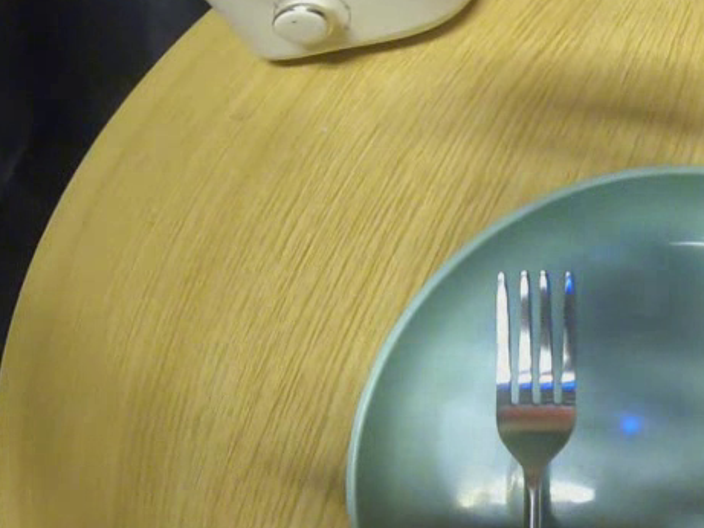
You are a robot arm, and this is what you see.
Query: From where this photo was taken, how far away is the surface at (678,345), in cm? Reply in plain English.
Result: Relative to the camera, the surface at (678,345) sits at a depth of 12.9 centimeters.
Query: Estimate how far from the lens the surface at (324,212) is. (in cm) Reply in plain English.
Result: The distance from the camera to the surface at (324,212) is 21.8 centimeters.
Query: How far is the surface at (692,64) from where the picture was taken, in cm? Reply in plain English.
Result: The depth of the surface at (692,64) is 17.5 centimeters.
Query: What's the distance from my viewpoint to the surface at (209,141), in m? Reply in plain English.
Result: The camera is separated from the surface at (209,141) by 0.280 meters.
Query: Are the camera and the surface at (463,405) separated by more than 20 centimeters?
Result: No
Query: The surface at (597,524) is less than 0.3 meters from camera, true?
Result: Yes
